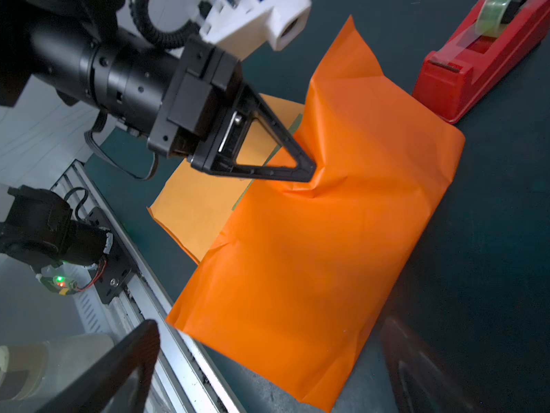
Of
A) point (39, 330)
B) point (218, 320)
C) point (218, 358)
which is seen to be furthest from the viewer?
point (39, 330)

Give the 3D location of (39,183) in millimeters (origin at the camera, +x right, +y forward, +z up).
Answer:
(-610, 579, 55)

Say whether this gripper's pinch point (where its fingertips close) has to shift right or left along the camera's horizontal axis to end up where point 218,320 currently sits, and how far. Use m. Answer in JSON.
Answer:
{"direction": "left", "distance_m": 0.039}

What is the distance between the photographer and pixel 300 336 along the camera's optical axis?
186mm

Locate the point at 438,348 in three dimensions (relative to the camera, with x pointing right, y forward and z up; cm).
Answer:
(14.2, 20.9, -11.6)

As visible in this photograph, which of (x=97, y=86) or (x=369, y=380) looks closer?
(x=97, y=86)

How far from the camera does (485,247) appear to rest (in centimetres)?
22.3

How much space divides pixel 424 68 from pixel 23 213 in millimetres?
508

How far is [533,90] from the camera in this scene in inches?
10.01

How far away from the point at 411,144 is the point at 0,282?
848 millimetres

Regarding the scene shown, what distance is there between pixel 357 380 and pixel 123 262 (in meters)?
0.368

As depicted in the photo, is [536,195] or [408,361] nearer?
[408,361]

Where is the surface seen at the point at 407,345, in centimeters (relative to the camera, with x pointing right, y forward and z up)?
(4.8, 8.6, -4.7)

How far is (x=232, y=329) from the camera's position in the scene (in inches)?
6.94

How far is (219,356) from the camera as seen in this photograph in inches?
10.95

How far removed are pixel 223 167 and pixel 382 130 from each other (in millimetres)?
136

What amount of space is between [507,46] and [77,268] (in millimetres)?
692

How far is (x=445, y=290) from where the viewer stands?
222 mm

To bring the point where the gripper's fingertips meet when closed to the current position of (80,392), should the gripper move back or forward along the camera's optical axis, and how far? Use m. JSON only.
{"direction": "back", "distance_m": 0.040}

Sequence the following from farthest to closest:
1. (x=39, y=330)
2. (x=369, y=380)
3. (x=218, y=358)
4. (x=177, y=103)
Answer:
(x=39, y=330), (x=218, y=358), (x=369, y=380), (x=177, y=103)

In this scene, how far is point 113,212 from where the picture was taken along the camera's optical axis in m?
0.459

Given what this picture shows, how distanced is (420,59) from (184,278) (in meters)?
0.444

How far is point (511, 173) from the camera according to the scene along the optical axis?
0.236 m

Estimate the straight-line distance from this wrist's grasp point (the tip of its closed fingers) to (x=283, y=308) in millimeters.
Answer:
92

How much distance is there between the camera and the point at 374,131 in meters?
0.195

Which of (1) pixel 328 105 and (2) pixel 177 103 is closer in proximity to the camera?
(2) pixel 177 103

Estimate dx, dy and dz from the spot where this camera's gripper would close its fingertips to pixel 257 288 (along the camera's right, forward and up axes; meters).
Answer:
(-0.010, 0.084, -0.011)
